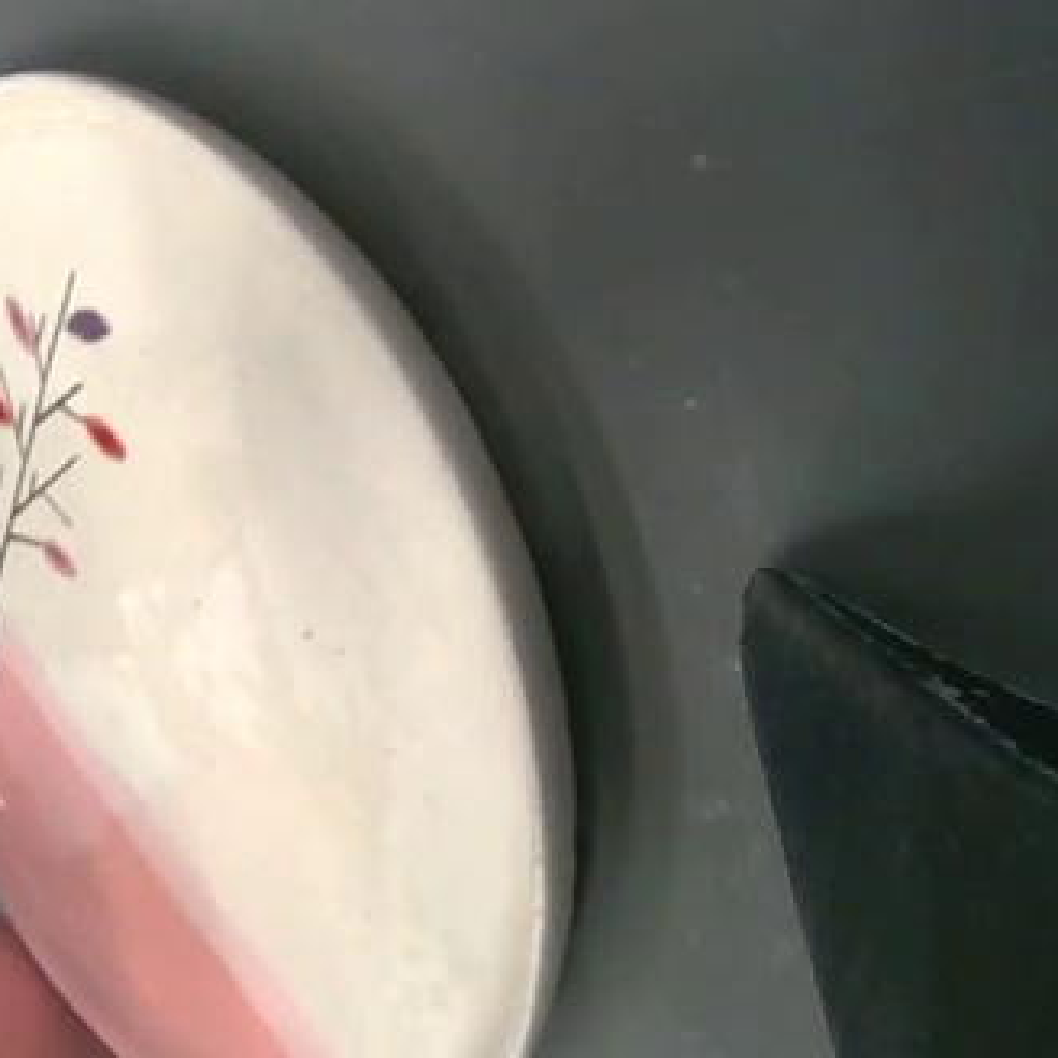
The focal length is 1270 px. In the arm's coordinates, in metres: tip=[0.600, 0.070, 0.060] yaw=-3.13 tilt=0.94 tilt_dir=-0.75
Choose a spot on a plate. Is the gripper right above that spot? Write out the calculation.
Plate: at (262, 808)
Spot straight below the gripper: (487, 546)
Offset right in the image ≈ -0.055 m
Offset up in the image ≈ -0.068 m
Image right, in the arm's axes = (cos(yaw), sin(yaw)) = (cos(-3.13), sin(-3.13)) = (-1.000, -0.012)
Image up, in the arm's axes = (-sin(yaw), cos(yaw)) = (0.012, -1.000)
Move = offset right × image right + offset up × image up = -0.055 × (-1.000, -0.012) + (-0.068) × (0.012, -1.000) = (0.054, 0.069) m
Goal = tip + move = (0.600, 0.070) + (0.054, 0.069) = (0.654, 0.139) m
Length of the move = √(0.054² + 0.069²) = 0.088 m
Lined up (within 0.02 m)? 0.088 ≥ 0.02, so no
